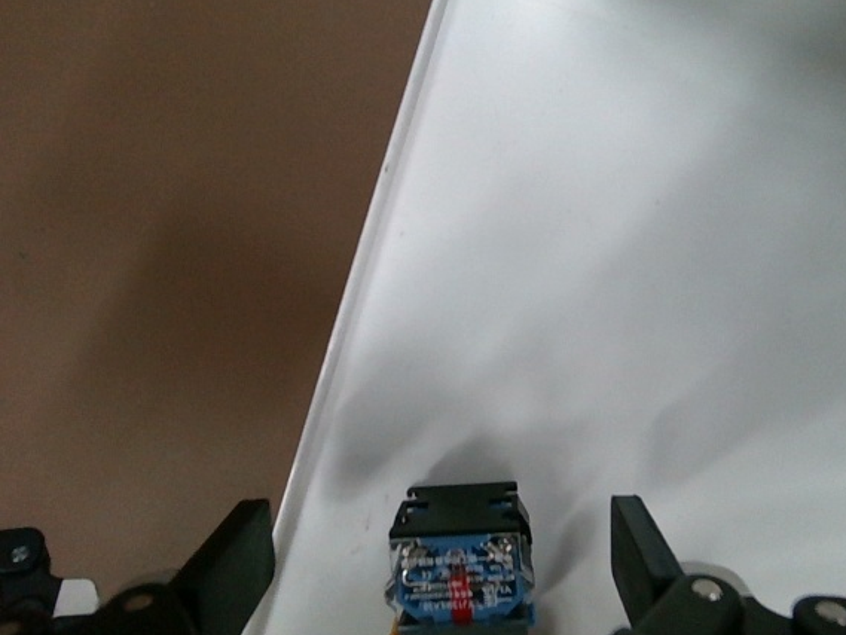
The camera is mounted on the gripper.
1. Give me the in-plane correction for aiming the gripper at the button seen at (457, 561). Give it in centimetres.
right: 0.3 centimetres, then down: 4.1 centimetres
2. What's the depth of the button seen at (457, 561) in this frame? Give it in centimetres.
20.8 centimetres
